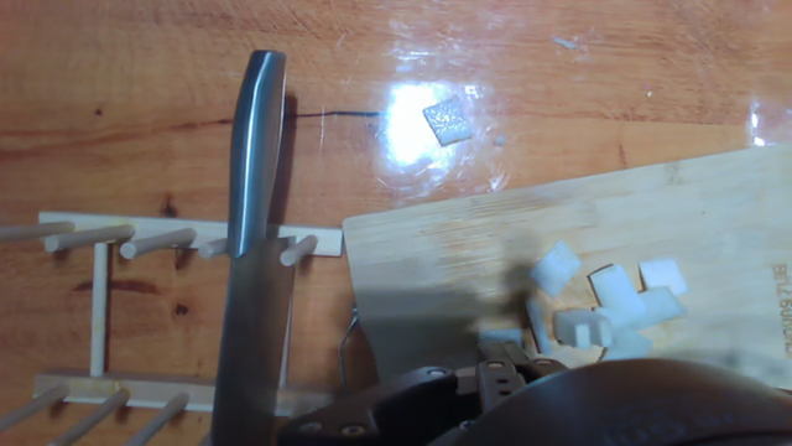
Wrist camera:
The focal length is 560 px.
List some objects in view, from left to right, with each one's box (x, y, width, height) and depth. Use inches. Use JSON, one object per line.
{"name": "kitchen knife", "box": [212, 51, 81, 395], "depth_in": 13.7}
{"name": "wooden cutting board", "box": [344, 146, 448, 242], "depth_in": 15.8}
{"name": "white food piece", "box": [423, 97, 50, 49], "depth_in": 16.2}
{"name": "white food piece", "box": [526, 299, 27, 57], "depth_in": 15.6}
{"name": "white food piece", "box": [528, 240, 54, 57], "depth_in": 15.7}
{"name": "white food piece", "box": [554, 310, 59, 38], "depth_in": 14.4}
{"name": "white food piece", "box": [589, 265, 57, 58], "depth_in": 15.5}
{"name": "white food piece", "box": [601, 328, 52, 33], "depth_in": 15.4}
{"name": "white food piece", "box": [630, 286, 57, 44], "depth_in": 15.3}
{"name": "white food piece", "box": [639, 259, 50, 37], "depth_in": 15.7}

